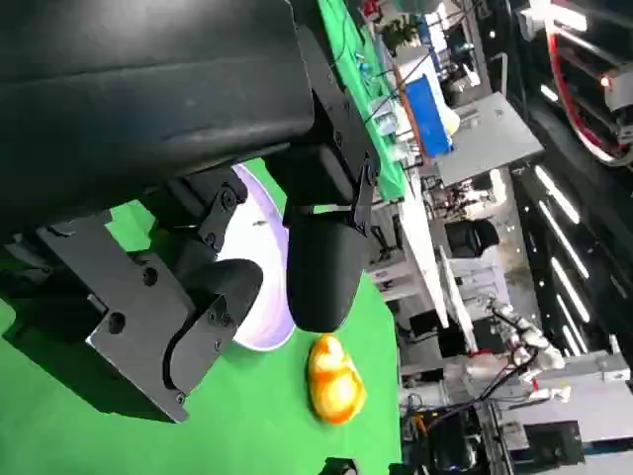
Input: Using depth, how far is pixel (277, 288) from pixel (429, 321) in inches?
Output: about 142.4 in
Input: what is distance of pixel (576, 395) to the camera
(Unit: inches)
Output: about 100.3 in
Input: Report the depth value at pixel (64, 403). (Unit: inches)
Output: about 8.0 in
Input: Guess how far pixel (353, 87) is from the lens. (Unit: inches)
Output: about 38.7 in
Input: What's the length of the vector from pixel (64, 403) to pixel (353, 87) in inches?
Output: about 36.9 in
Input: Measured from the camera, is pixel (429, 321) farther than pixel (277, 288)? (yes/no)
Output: yes
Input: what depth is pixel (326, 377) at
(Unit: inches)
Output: about 17.4 in
